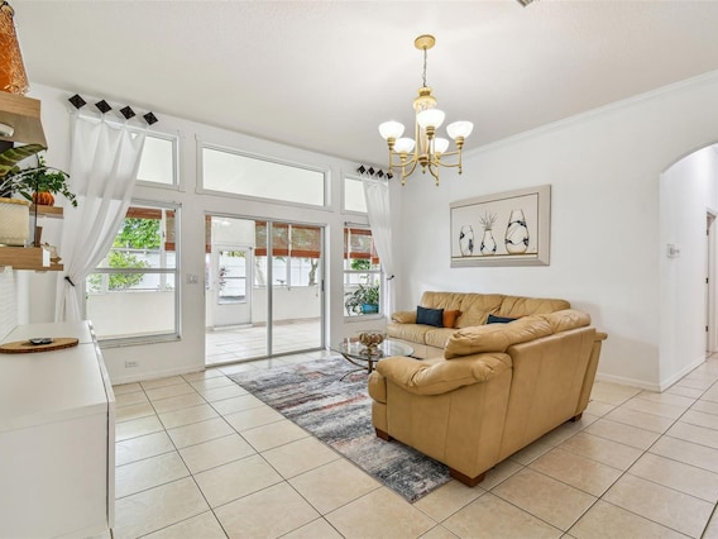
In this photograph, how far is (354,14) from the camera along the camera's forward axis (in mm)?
2645

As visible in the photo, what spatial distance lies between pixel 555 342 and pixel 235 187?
426cm

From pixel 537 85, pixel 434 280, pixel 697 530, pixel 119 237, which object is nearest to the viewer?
pixel 697 530

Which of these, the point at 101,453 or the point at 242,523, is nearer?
the point at 101,453

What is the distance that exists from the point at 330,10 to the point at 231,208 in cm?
295

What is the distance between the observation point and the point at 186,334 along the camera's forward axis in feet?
15.1

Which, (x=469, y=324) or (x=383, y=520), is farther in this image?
(x=469, y=324)

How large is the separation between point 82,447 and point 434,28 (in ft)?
10.4

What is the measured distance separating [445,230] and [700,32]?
362 centimetres

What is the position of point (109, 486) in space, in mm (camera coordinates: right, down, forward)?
(-784, 682, 1193)

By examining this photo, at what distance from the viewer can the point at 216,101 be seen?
4.09 m

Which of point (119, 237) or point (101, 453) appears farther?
point (119, 237)

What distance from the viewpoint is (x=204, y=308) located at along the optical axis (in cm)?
476

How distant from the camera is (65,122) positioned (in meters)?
3.94

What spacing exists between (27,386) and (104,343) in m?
3.20

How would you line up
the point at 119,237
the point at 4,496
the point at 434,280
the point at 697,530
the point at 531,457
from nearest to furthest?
the point at 4,496 < the point at 697,530 < the point at 531,457 < the point at 119,237 < the point at 434,280

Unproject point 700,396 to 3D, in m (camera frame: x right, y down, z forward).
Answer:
(3.39, 1.26, 3.61)

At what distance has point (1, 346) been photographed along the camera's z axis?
6.74 ft

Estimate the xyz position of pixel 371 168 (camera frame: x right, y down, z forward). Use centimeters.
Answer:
(21, -169, 627)

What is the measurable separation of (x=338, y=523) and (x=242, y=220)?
445 cm

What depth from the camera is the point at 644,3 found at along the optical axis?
2482 millimetres

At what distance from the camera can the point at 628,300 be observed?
3928 mm

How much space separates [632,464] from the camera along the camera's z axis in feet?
7.81
